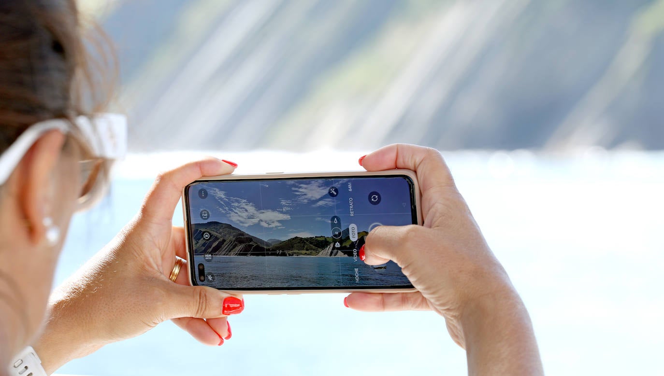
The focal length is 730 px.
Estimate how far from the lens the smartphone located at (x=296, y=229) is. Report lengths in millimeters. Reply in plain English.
About 502 mm from the camera.
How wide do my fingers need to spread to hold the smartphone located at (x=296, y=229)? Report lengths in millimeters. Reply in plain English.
Approximately 81 mm.
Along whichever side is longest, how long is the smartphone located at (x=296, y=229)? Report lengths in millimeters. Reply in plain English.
close to 160 mm
